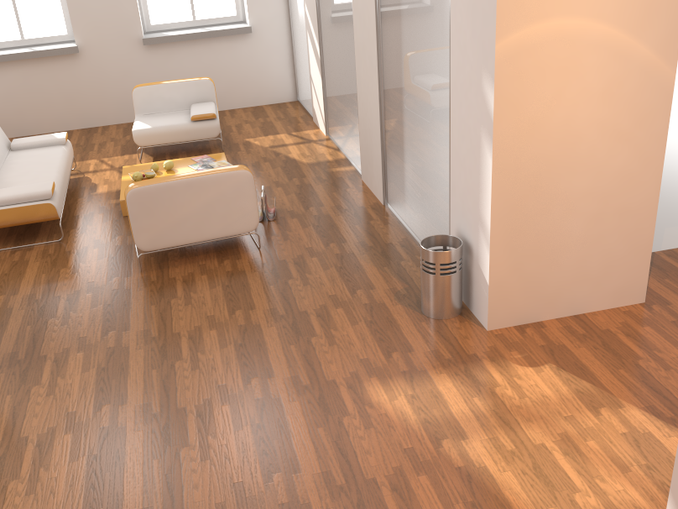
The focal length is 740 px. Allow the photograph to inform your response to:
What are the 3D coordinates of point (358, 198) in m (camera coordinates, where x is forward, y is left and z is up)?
(6.43, -0.17, 0.48)

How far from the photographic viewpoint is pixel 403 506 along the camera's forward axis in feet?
10.2

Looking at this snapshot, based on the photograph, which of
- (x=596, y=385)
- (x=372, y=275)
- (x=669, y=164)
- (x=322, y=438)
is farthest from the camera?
(x=669, y=164)

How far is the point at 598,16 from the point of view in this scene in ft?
12.2

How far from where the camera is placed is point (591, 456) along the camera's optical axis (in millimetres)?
3320

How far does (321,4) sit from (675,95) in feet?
23.1

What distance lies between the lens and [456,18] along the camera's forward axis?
13.4 ft

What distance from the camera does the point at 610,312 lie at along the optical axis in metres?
4.44

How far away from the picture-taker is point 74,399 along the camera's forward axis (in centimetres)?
396

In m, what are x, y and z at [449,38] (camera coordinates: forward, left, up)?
(4.29, -0.62, 1.22)

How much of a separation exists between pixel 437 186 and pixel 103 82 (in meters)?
5.84

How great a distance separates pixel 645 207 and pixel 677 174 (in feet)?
17.0

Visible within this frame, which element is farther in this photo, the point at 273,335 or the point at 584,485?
the point at 273,335

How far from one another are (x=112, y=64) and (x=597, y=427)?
759cm

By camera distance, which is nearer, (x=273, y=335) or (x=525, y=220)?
(x=525, y=220)

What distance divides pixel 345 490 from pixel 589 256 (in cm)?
204

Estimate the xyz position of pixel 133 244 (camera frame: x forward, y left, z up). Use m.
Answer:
(5.85, 1.63, 0.08)

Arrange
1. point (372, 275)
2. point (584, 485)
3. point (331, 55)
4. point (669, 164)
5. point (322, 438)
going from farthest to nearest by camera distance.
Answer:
point (669, 164) → point (331, 55) → point (372, 275) → point (322, 438) → point (584, 485)

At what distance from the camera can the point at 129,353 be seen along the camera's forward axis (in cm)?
436

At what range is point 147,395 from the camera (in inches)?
156

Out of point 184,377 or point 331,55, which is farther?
point 331,55

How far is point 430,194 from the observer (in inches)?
198

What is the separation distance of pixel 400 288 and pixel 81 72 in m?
6.03
